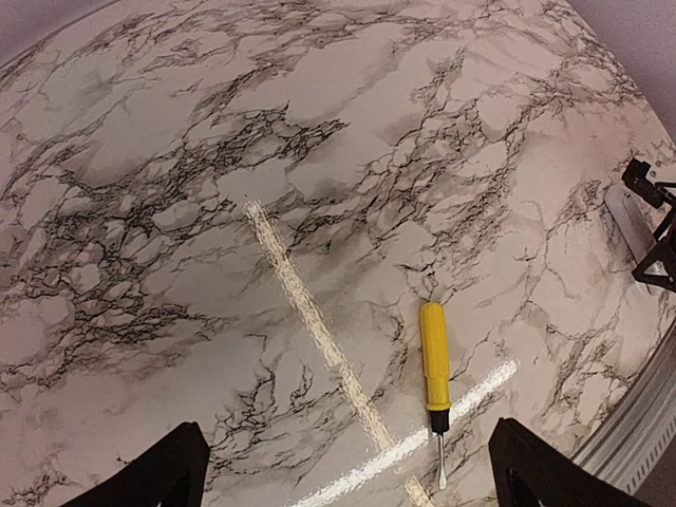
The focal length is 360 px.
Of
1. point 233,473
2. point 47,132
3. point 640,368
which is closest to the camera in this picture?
point 233,473

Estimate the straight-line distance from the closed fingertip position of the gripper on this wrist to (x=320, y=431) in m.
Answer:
0.17

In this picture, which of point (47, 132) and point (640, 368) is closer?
point (47, 132)

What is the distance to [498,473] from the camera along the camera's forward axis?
0.09 metres

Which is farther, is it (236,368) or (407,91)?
(407,91)

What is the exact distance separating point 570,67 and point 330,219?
43.5cm

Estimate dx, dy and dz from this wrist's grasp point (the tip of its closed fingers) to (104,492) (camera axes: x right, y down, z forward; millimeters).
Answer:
(-52, -4, -40)

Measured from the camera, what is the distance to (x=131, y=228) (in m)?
0.25

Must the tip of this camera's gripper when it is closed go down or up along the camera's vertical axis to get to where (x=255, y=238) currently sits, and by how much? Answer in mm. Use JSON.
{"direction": "up", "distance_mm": 70}

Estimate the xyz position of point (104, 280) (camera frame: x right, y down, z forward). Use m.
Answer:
(-0.190, 0.015, 0.238)

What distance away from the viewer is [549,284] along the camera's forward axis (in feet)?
0.98

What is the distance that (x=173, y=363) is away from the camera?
23.5 cm

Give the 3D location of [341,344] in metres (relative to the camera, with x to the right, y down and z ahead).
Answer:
(-0.002, 0.062, 0.258)

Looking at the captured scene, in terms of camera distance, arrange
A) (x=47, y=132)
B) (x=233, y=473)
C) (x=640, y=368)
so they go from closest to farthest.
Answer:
(x=233, y=473), (x=47, y=132), (x=640, y=368)

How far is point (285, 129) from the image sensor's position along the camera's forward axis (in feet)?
0.95

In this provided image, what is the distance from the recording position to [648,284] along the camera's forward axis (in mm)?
326

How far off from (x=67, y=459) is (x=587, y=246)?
529mm

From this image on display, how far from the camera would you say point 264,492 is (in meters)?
0.22

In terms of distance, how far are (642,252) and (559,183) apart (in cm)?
15.3

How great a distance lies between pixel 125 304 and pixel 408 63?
1.147 feet

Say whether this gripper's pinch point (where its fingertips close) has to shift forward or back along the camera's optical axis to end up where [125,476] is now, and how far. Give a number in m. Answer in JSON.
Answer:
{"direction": "back", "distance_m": 0.033}

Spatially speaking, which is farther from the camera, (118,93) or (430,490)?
(118,93)

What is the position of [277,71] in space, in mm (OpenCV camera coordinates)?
(-65, -181, 305)

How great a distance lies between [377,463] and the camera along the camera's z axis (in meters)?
0.24

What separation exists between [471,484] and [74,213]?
40.7 cm

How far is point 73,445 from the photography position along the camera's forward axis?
0.20 meters

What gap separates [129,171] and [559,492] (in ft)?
1.09
